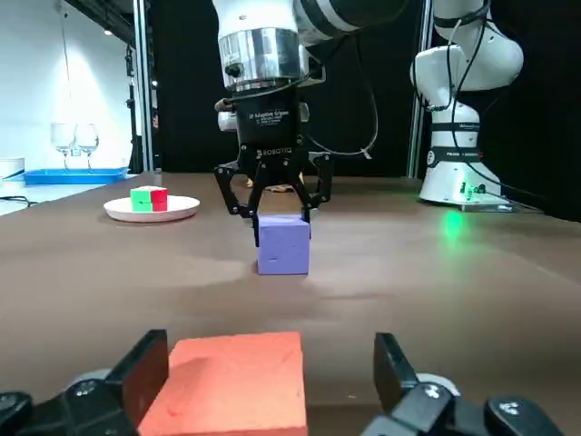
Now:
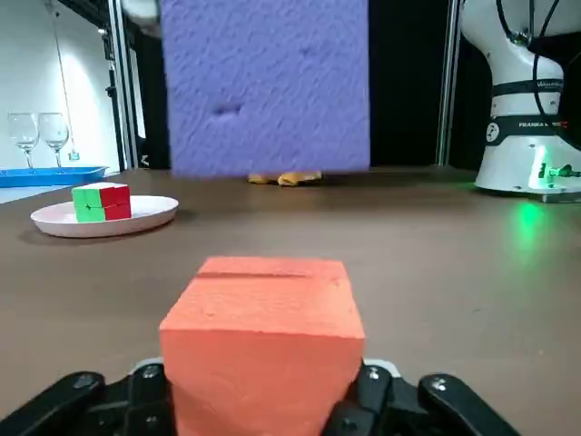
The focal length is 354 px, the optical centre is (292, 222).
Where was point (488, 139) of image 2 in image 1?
[428, 162]
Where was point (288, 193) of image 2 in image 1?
[278, 197]
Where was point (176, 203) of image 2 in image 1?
[198, 202]
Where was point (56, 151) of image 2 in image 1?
[87, 154]
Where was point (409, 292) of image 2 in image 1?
[336, 254]
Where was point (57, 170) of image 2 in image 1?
[88, 171]
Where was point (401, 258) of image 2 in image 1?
[340, 240]
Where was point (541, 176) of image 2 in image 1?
[462, 192]
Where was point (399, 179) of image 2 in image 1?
[368, 189]
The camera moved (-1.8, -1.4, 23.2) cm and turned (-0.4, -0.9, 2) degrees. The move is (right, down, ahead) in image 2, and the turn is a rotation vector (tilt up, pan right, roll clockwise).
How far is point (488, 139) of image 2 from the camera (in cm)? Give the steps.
Same point in image 1: (428, 162)
Lens distortion: small
With the camera's turn undone = (428, 162) rotated by (0.4, 0.9, -2) degrees = (432, 154)
Parallax in x = 432 - 488 = -56 px
Pixels from centre = 432 - 292 = 140 px
Depth = (focal length * move right - pixels from centre * move ahead) / parallax = (354 * (-1.8) - 140 * 23.2) / (-56) = (-637.2 - 3248) / (-56) = -3885.2 / (-56) = 69.4 cm
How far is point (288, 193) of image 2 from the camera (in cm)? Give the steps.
Same point in image 1: (278, 197)
Lens distortion: small
With the camera's turn undone = (278, 197) rotated by (0.4, 0.9, -2) degrees = (283, 195)
Parallax in x = 283 - 288 = -5 px, too small to triangulate
Depth by eye ≈ 72.7 cm
